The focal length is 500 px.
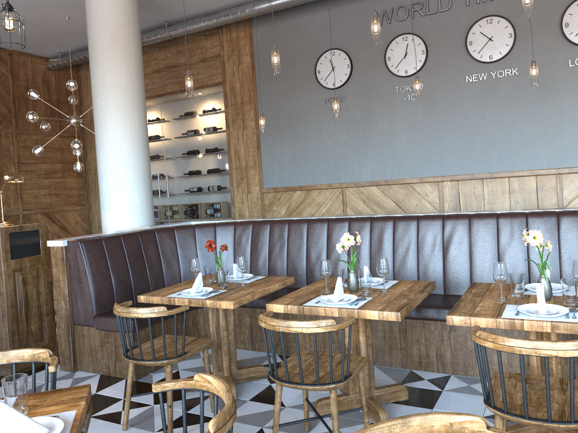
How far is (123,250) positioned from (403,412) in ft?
9.23

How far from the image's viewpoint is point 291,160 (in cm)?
738

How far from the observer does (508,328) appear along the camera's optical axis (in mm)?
2431

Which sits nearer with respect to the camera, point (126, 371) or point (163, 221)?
point (126, 371)

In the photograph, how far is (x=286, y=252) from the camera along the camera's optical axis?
4.89 m

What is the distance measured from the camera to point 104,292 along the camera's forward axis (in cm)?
432

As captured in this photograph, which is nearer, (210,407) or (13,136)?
(210,407)

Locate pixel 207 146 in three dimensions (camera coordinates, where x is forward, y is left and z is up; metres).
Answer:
(8.15, 1.33, 0.79)

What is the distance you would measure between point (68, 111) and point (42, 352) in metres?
7.90

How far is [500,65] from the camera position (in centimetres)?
595

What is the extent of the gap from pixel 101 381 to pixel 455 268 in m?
3.03

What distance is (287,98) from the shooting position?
736 centimetres

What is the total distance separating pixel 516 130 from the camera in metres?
5.90

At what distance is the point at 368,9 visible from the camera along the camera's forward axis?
670cm

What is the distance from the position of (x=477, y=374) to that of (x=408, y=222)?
1330mm

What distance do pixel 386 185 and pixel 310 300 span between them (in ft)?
12.6

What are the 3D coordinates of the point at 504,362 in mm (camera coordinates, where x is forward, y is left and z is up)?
(3538, -1523, -1187)

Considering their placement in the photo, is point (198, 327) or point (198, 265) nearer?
point (198, 265)

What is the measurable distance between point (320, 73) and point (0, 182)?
17.8ft

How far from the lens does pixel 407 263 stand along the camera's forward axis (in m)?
4.29

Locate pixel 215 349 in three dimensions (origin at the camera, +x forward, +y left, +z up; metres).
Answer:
(3.77, 0.55, -1.16)

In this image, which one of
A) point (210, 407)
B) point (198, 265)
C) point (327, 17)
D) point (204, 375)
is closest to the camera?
point (204, 375)

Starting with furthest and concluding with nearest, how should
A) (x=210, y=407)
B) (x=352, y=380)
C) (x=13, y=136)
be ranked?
(x=13, y=136), (x=210, y=407), (x=352, y=380)
